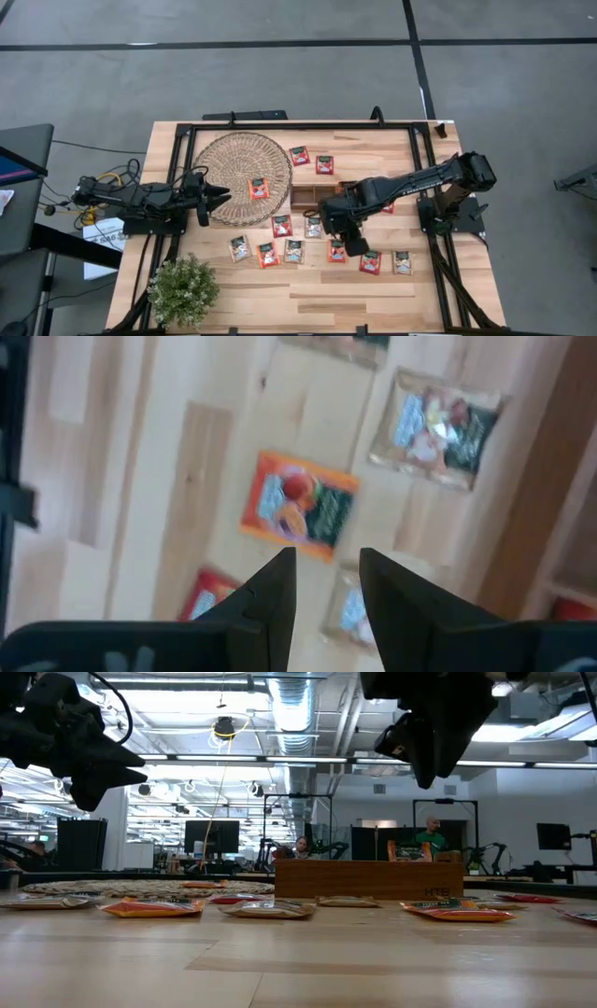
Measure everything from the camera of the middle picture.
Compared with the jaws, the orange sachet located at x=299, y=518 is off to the left.
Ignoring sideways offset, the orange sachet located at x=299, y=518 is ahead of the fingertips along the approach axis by 0.115 m.
